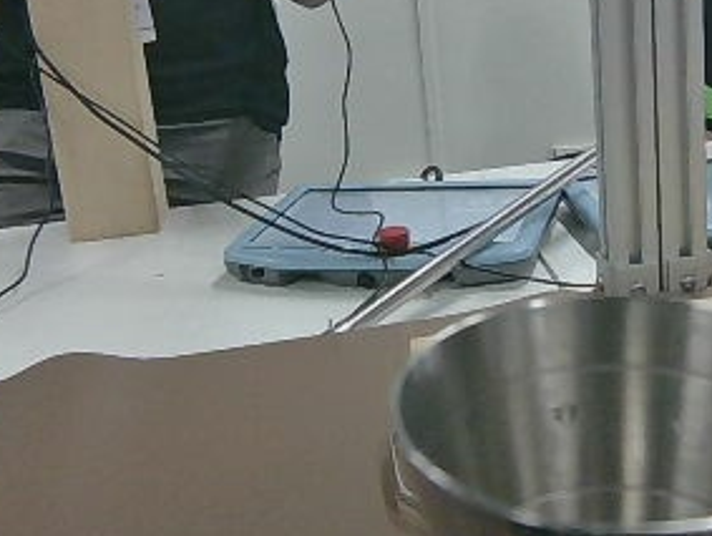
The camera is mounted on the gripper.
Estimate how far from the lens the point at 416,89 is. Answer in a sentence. The point at 416,89 has a depth from the camera of 2.623m.
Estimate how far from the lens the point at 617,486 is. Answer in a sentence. The point at 617,486 has a depth from the camera of 0.142m.
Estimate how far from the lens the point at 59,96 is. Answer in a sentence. The point at 59,96 has a depth from the camera of 1.261m.
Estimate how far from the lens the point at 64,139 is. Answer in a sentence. The point at 64,139 has a depth from the camera of 1.274m.
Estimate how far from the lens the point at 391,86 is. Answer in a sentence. The point at 391,86 has a depth from the camera of 2.616m.
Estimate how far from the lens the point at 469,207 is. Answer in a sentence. The point at 469,207 has a depth from the camera of 1.168m.
